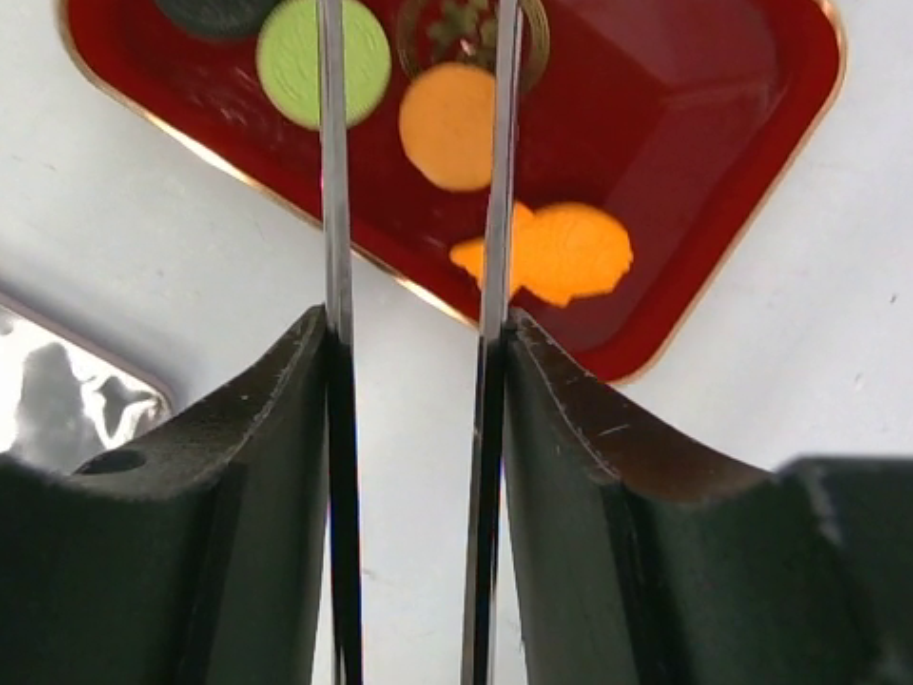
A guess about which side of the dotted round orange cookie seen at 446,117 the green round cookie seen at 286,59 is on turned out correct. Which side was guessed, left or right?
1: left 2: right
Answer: 1
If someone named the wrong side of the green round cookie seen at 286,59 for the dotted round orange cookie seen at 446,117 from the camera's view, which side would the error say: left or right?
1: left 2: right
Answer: 1
